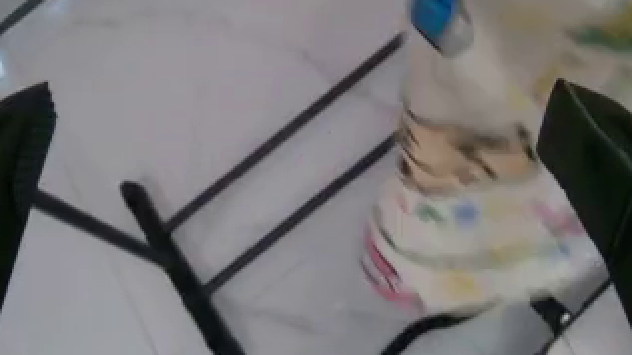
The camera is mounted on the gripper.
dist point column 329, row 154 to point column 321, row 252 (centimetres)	17.2
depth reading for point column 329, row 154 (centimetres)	113.4
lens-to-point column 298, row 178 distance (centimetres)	113.4
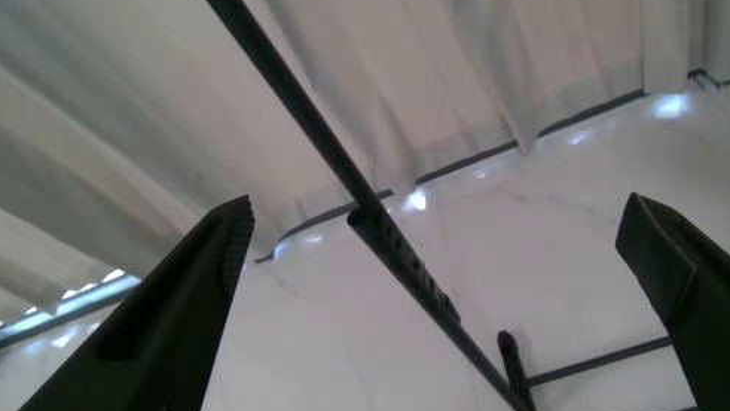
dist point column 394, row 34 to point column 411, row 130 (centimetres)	30.4
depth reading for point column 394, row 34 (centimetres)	120.5
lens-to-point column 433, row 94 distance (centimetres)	134.2
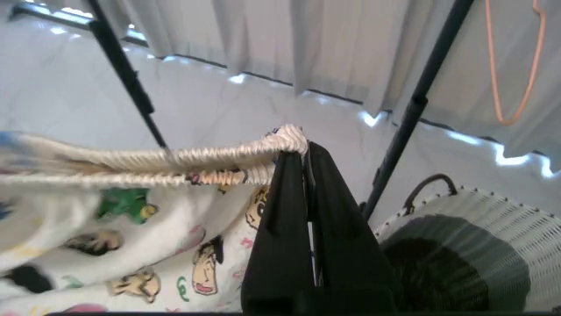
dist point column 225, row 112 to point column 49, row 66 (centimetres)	123.7
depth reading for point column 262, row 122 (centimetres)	144.3
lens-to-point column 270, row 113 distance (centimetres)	147.7
